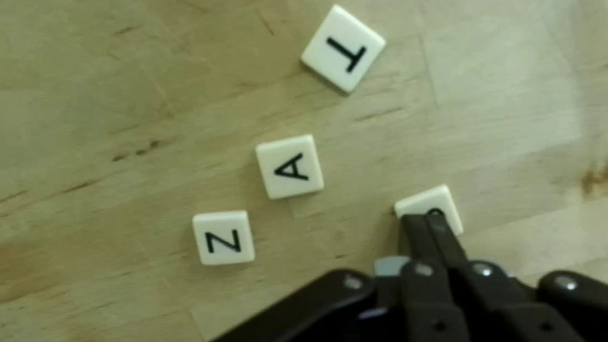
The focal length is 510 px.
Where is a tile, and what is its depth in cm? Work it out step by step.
Pixel: (345, 46)
Edges: (323, 75), (361, 22)
Size in pixels = √((361 - 323)² + (75 - 22)²) = 65 px
Physical size ≈ 1.9 cm
Depth = focal length × physical size / size in pixels = 510 × 1.9 / 65 = 14.9 cm
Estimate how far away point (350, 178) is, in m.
0.169
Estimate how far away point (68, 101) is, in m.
0.161
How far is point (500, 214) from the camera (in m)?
0.174
